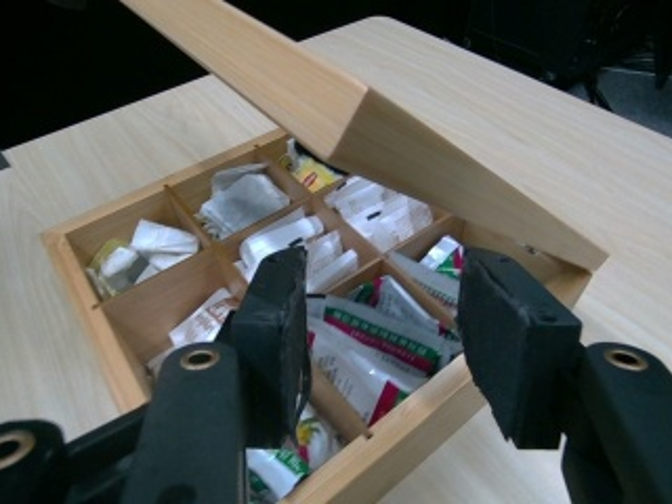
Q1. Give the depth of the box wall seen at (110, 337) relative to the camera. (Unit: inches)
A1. 9.0 inches

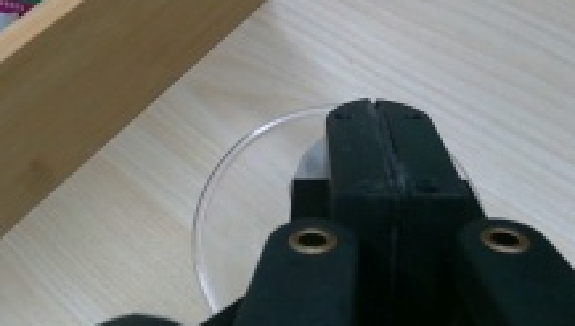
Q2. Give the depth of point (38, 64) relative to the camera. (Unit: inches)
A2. 8.4 inches

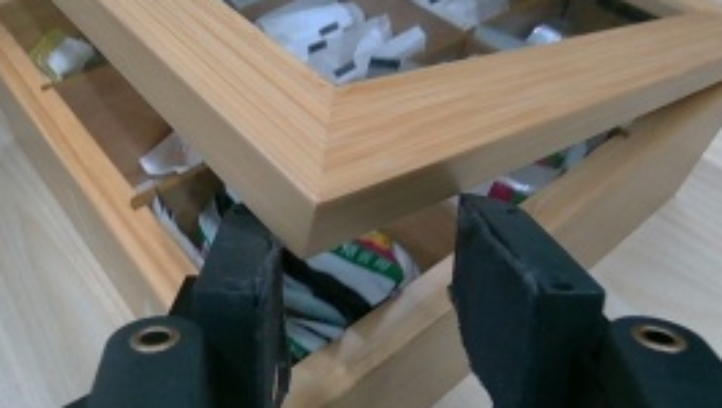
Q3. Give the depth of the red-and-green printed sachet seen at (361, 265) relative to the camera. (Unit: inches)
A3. 6.0 inches

